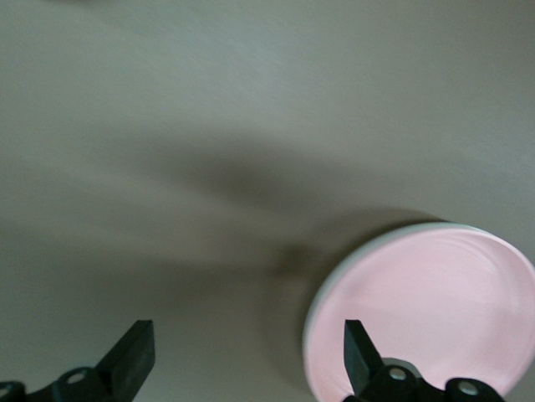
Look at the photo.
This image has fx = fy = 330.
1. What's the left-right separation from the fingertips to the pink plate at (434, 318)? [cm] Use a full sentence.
The lateral shift required before the jaws line up with the pink plate at (434, 318) is 14.7 centimeters to the right.
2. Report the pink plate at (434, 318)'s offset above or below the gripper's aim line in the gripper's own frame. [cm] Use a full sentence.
For the arm to point straight at the pink plate at (434, 318), its up/down shift in gripper coordinates is 4.2 centimeters down.
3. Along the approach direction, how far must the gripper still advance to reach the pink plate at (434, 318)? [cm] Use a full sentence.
Ignoring sideways offset, the pink plate at (434, 318) is ahead of the fingertips along the approach axis by 10.1 centimeters.
